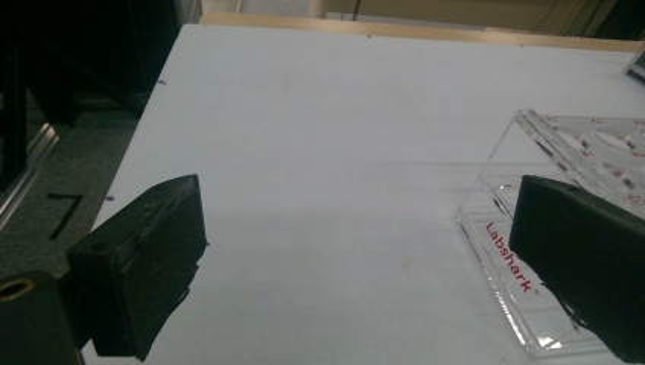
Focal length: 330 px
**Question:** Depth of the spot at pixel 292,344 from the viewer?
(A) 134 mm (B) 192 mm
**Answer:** A

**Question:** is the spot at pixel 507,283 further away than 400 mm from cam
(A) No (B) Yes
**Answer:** A

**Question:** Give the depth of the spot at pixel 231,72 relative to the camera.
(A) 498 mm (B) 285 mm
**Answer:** B

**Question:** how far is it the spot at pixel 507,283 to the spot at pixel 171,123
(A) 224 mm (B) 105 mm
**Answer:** A

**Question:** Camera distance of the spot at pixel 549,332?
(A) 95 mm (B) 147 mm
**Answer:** B

